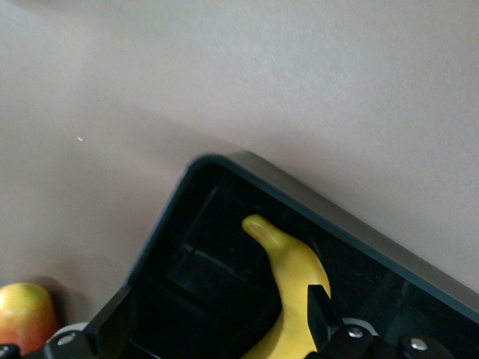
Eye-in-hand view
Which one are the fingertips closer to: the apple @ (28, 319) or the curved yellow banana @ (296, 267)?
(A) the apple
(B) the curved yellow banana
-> B
